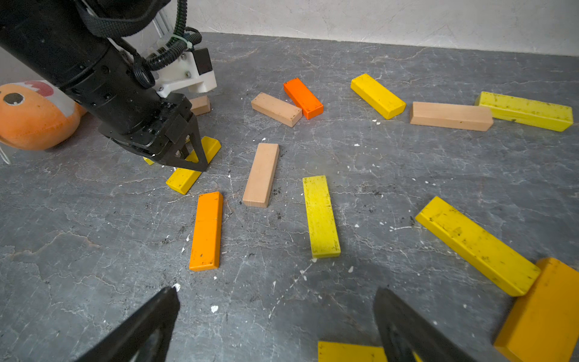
Q1. the tan block at <451, 116> relative to the jaws, all three axes please
(Unit: m)
A1. Right: 0.229 metres / up: 0.039 metres / forward: 0.218 metres

Q2. How far must you still advance to be level with the yellow block at <511, 272>? (Unit: m)
A2. Approx. 0.063 metres

Q3. How far must I translate sideways so my jaws align with the orange block at <206, 248>? (Unit: m)
A3. Left: 0.082 metres

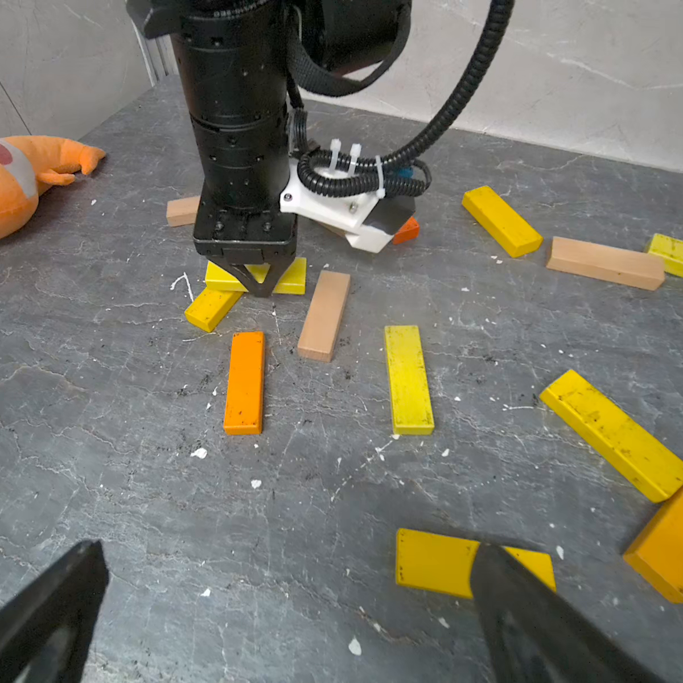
Q4. How far must you still advance to be level with the yellow block at <634, 451>? (Unit: m)
A4. Approx. 0.143 metres

Q5. How far must I translate sideways so my jaws align with the orange block at <243, 420>? (Unit: m)
A5. Left: 0.042 metres

